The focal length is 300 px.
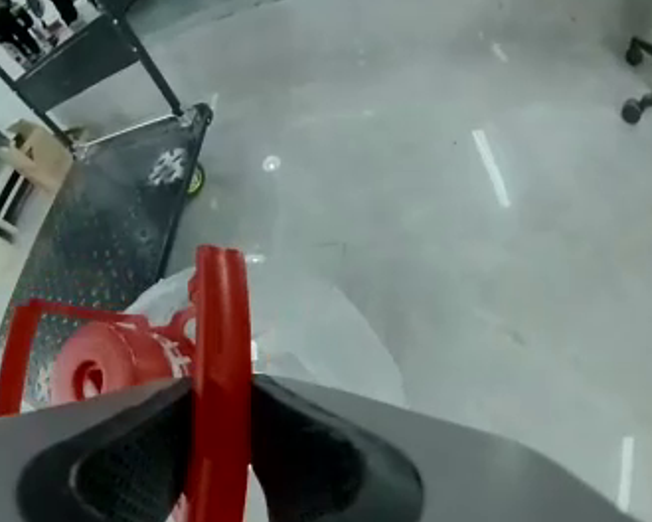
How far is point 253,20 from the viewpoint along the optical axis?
801 millimetres

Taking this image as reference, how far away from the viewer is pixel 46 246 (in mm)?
646

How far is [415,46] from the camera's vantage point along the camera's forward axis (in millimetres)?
912

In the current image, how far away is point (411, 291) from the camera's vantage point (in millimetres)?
636

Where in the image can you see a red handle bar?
[216,372]

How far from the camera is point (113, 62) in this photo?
1.688 ft

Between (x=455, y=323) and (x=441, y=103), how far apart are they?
0.603 m

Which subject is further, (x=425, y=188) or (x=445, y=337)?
(x=425, y=188)

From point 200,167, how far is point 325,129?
0.417m

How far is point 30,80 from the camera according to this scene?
48.6 cm

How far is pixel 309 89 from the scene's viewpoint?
935mm

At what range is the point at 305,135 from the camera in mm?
857

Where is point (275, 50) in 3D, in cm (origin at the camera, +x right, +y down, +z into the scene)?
(-13.6, -74.3, 90.7)

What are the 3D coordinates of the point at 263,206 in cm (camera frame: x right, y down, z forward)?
(-16.3, -14.5, 78.0)

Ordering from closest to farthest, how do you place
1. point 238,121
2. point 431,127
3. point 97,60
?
point 97,60
point 431,127
point 238,121

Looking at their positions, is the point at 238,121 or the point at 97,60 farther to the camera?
the point at 238,121

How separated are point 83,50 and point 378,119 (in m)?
0.824

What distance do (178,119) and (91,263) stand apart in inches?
18.96
